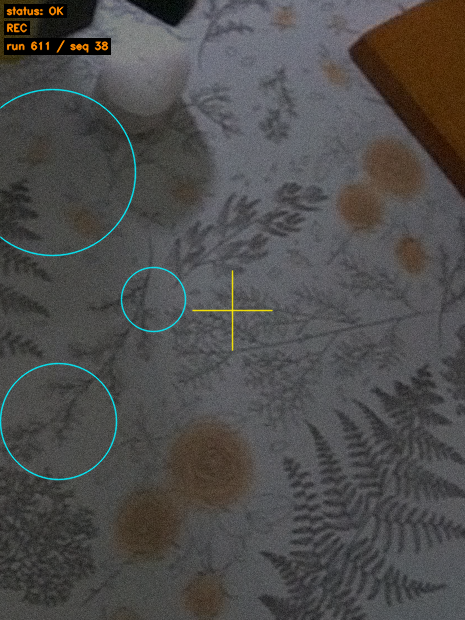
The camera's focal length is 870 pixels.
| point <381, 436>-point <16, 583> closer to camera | point <16, 583> |
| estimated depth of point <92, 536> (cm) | 37.3 |
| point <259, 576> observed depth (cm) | 39.7 |
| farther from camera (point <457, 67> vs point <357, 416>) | point <457, 67> |
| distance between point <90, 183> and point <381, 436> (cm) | 19.4 |
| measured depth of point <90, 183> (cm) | 43.1 |
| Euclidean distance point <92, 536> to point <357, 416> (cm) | 14.9 |
